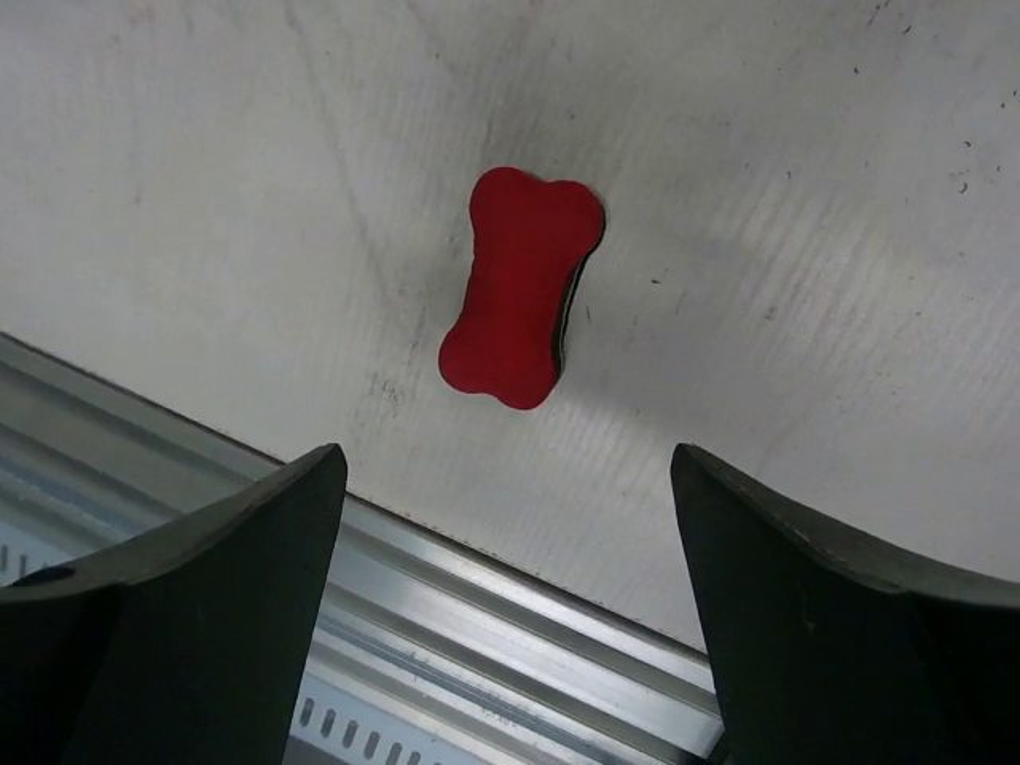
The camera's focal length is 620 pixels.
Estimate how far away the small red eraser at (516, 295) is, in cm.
18.8
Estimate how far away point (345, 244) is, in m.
0.217
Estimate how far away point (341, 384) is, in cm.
23.2
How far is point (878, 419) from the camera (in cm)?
19.4
